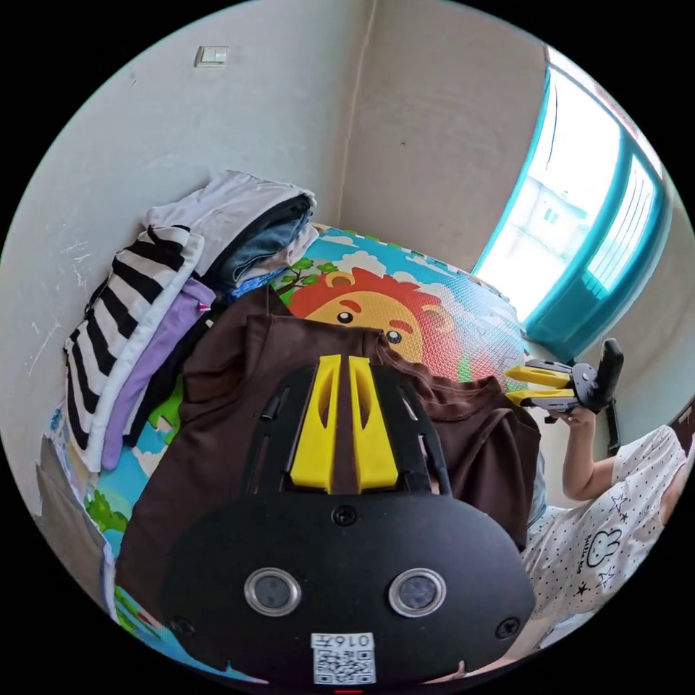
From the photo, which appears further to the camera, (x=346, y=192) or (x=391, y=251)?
(x=346, y=192)

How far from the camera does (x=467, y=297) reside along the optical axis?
0.600 meters

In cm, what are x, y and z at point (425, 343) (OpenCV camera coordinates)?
(17.2, -2.7, 46.1)

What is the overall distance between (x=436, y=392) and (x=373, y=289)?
1.056ft

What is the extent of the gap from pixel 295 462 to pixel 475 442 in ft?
1.243

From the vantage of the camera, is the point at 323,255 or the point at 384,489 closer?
the point at 384,489

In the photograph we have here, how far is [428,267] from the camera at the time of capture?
65.7 cm

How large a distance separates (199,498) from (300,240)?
0.672 metres

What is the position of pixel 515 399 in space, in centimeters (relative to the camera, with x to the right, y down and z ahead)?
(38.7, 10.5, 38.3)

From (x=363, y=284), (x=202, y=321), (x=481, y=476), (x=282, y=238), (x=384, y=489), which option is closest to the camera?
(x=384, y=489)

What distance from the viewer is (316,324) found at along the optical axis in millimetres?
425

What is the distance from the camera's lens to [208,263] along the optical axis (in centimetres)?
34.9

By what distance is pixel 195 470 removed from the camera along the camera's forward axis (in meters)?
0.239

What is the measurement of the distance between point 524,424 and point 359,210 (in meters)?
1.801

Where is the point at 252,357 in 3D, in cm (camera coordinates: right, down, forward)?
(-18.1, 0.5, 34.4)

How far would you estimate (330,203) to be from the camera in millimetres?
1330

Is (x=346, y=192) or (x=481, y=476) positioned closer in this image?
(x=481, y=476)

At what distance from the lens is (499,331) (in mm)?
529

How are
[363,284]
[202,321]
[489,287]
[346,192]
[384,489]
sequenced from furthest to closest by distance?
[346,192] > [489,287] > [363,284] > [202,321] > [384,489]

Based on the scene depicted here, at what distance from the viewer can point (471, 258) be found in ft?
4.866

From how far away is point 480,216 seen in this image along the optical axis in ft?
3.825

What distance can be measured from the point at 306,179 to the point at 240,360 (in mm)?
1219

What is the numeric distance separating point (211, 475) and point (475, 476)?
446 mm
